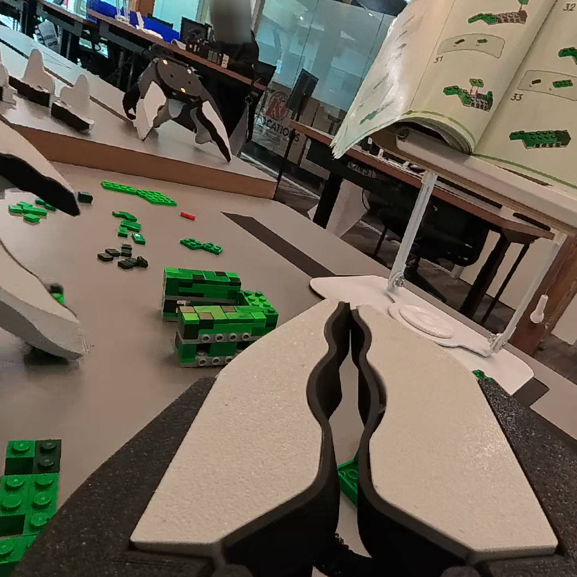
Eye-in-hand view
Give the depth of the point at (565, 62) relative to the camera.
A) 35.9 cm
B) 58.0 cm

A)

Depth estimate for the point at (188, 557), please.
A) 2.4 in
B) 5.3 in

A)

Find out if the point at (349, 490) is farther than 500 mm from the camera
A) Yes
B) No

B)

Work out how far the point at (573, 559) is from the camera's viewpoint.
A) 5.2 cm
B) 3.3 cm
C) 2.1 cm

A)

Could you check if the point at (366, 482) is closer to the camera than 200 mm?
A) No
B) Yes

B)

